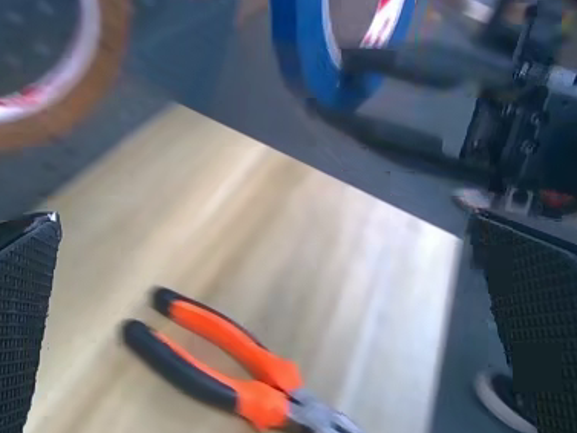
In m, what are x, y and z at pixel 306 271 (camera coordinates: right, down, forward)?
(0.013, 0.040, 0.453)

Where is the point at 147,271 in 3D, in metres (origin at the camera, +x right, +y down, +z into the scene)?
(-0.095, 0.037, 0.403)

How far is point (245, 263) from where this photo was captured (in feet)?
1.45

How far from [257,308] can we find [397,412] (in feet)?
0.35

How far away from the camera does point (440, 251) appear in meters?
0.52

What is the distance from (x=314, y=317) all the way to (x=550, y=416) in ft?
1.10

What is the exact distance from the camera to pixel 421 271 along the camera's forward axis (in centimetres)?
49.2

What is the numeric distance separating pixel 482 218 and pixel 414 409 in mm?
304

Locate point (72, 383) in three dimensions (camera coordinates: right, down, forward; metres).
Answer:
(-0.117, 0.091, 0.324)

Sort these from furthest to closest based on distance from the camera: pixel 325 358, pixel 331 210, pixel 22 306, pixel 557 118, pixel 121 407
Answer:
pixel 331 210
pixel 325 358
pixel 121 407
pixel 557 118
pixel 22 306

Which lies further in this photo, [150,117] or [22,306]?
[150,117]

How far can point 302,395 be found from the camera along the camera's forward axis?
34.6 cm

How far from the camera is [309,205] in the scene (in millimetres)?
520

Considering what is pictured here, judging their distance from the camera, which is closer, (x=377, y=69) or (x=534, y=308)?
(x=534, y=308)

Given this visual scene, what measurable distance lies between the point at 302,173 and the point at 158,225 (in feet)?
0.54

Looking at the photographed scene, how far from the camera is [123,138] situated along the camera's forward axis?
509mm

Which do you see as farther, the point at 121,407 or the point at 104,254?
the point at 104,254

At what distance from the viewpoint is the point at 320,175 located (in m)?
0.56

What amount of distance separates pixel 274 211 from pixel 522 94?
0.934ft

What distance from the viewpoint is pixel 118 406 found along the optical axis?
0.32m

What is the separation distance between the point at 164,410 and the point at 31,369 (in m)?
0.26

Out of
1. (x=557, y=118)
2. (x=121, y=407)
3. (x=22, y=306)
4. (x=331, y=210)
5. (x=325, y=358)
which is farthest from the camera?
(x=331, y=210)

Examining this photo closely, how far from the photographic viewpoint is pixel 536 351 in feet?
0.29
